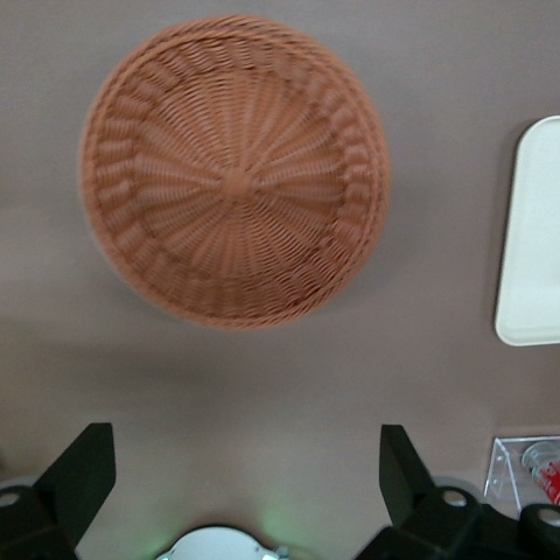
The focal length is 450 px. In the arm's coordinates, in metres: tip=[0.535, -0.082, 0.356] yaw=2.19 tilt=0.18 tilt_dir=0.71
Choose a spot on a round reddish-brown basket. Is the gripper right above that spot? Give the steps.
Round reddish-brown basket: at (236, 162)
Going straight down, the gripper lands at: (265, 225)
Offset right in the picture ≈ -0.028 m
Offset up in the picture ≈ 0.066 m
Picture right, in the arm's axes = (cos(yaw), sin(yaw)) = (cos(2.19), sin(2.19)) = (-0.580, 0.814)
Picture up, in the arm's axes = (-sin(yaw), cos(yaw)) = (-0.814, -0.580)
Move = offset right × picture right + offset up × picture up = -0.028 × (-0.580, 0.814) + 0.066 × (-0.814, -0.580) = (-0.037, -0.061) m
Goal = tip + move = (0.535, -0.082) + (-0.037, -0.061) = (0.498, -0.143) m
Distance to move = √((-0.037)² + (-0.061)²) = 0.071 m
Lined up (within 0.02 m)? 0.071 ≥ 0.02, so no
